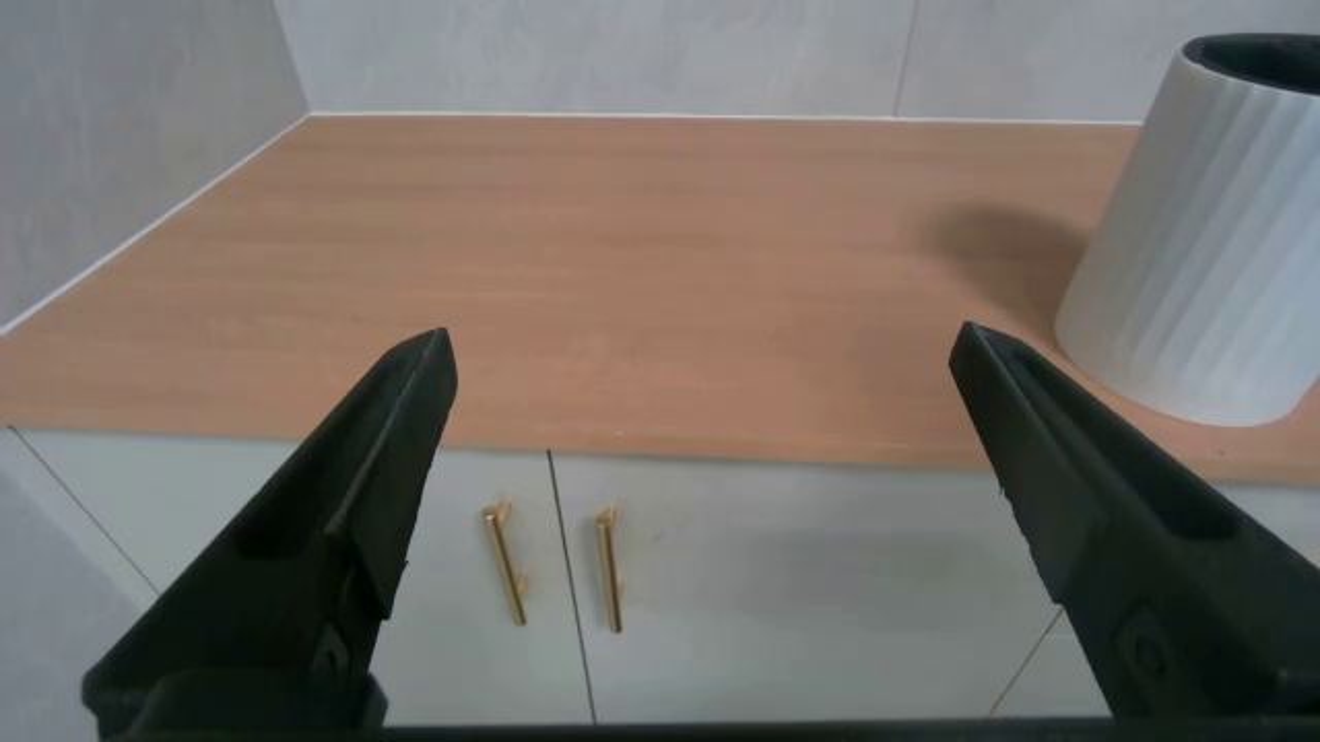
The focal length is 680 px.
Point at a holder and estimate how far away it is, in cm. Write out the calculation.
Pixel: (1207, 227)
Endpoints: (1186, 44), (1186, 419)
Span in pixels = 419 - 44 = 375 px
True span ≈ 22.3 cm
Depth = focal length × true span / span in pixels = 680 × 22.3 / 375 = 40.4 cm
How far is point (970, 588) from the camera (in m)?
0.534
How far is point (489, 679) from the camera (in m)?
0.733
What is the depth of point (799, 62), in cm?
83.7
